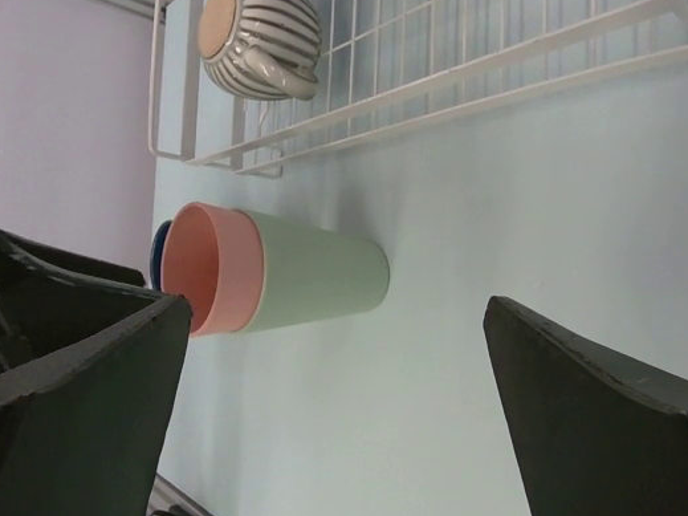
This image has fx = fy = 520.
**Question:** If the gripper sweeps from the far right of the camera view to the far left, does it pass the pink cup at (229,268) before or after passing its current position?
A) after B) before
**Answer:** A) after

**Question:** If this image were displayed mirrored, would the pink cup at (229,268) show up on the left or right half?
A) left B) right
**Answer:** B) right

